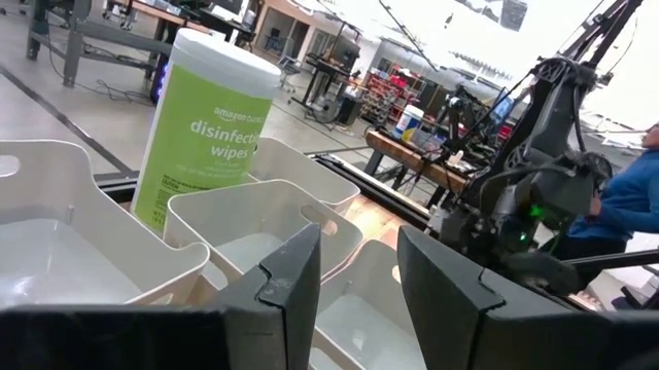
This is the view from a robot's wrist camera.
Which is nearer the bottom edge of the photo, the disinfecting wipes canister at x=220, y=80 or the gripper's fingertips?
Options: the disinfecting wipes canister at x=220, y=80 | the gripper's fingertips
the gripper's fingertips
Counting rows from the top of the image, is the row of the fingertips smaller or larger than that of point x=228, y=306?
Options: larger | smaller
smaller
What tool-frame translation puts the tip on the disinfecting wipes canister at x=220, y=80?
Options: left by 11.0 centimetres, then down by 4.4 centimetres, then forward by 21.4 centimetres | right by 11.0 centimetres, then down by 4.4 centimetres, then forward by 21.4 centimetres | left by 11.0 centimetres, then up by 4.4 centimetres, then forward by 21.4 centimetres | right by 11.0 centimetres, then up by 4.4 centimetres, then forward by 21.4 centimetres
left by 11.0 centimetres, then up by 4.4 centimetres, then forward by 21.4 centimetres
